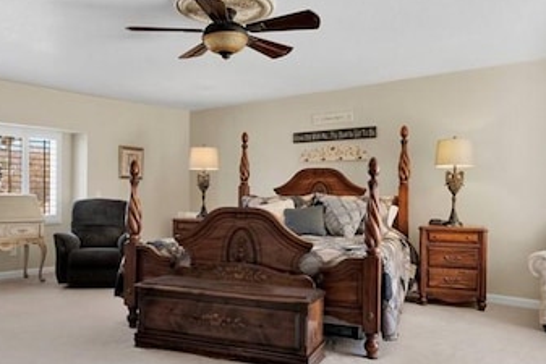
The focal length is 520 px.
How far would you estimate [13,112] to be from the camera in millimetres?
6043

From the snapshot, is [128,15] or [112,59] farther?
[112,59]

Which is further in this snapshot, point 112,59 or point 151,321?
point 112,59

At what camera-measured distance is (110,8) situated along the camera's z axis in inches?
145

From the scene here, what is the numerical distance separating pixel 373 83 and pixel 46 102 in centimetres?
393

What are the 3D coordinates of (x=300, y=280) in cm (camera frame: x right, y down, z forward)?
(19, 69, 359)

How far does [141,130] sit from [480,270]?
4.85 metres

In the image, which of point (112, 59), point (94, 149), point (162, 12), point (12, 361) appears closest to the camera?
point (12, 361)

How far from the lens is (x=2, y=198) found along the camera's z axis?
5.72m

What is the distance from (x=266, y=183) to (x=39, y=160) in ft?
9.67

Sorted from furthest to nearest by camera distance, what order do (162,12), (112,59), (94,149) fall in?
(94,149), (112,59), (162,12)

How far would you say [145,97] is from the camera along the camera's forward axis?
6.95 meters

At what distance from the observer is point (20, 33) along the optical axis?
419cm

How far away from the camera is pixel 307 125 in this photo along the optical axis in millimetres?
6684

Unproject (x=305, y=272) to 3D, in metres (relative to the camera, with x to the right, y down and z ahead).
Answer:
(0.22, 0.64, 3.61)

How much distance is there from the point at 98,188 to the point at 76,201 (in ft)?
1.77

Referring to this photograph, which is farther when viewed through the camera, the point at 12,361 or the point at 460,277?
the point at 460,277

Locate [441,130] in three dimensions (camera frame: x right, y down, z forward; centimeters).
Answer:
(177, -53, 569)

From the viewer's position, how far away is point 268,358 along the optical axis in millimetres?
3160

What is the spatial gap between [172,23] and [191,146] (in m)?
4.17

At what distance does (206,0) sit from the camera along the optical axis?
3097 millimetres

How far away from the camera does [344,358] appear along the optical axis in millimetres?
3380

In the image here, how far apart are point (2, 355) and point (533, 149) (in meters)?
4.90
